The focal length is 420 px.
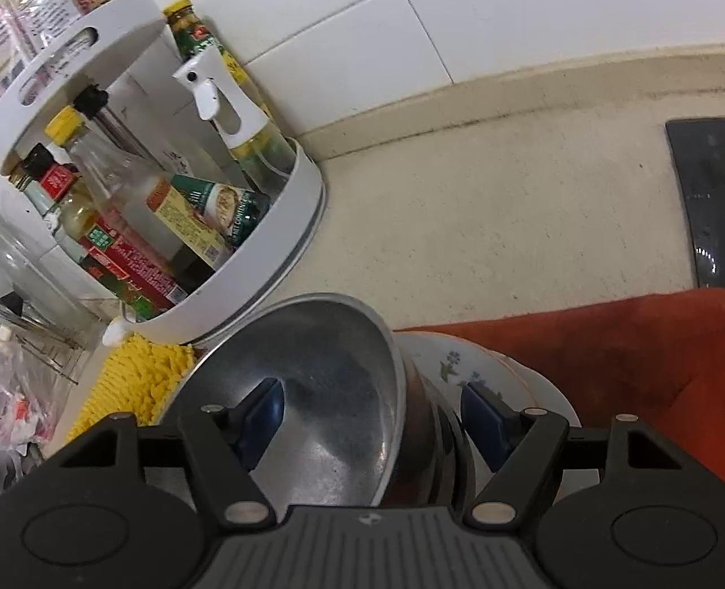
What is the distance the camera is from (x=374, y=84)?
0.443m

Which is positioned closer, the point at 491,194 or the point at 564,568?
the point at 564,568

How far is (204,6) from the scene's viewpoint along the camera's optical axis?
1.319ft

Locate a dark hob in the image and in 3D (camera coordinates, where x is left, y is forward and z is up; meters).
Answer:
[705, 192], at (-0.234, 0.211, 0.068)

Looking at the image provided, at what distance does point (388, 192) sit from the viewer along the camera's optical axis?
416 mm

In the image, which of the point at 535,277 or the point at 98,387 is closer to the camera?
the point at 535,277

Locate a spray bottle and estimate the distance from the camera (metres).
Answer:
(214, 96), 0.341 metres

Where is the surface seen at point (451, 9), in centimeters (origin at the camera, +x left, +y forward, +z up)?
(-8.6, 33.6, 27.7)

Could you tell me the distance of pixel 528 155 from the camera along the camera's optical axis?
34.1 centimetres

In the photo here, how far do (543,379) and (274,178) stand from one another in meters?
0.350

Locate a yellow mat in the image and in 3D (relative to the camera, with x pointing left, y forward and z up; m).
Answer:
(140, 379), at (0.239, 0.405, -0.092)

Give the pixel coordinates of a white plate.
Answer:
[541,387]

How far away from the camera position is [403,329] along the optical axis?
295mm

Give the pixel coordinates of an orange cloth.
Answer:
[649, 350]

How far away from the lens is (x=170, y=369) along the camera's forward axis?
38.8cm

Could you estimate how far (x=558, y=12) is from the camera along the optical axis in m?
0.295

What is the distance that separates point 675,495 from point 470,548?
39mm

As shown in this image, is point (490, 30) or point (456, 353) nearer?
point (456, 353)

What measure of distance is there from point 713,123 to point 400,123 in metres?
0.337

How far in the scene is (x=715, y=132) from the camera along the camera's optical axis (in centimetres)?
22.8

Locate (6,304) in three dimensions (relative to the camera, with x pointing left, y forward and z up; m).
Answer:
(0.568, 0.494, -0.019)

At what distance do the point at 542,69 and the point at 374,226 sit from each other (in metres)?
0.232

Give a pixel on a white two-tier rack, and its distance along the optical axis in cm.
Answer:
(304, 215), 41.4 cm
